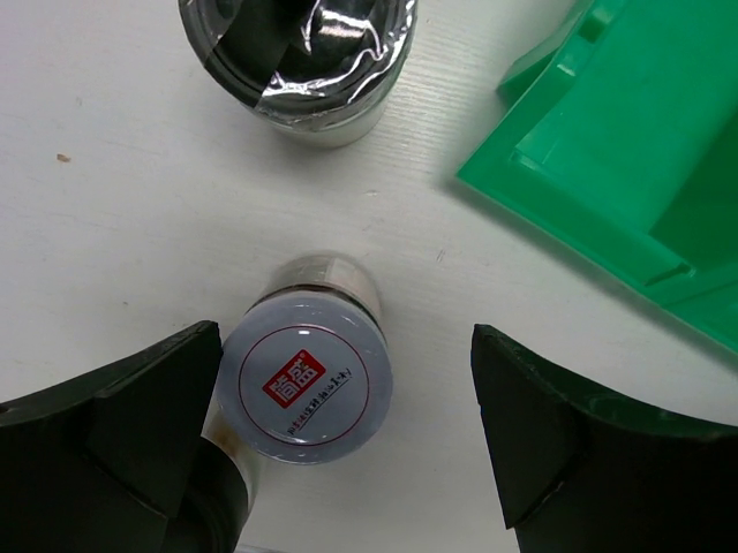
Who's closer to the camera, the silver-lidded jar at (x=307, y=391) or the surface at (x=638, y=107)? The silver-lidded jar at (x=307, y=391) is closer to the camera.
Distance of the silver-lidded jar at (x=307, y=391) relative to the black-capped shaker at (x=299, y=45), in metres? About 0.104 metres, straight-line.
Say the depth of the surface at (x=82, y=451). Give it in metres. 0.077 metres.
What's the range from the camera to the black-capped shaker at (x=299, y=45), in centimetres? Approximately 11.5 centimetres.
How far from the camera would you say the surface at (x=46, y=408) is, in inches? Approximately 3.0 inches.
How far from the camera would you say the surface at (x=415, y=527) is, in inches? 10.8 inches, roughly.
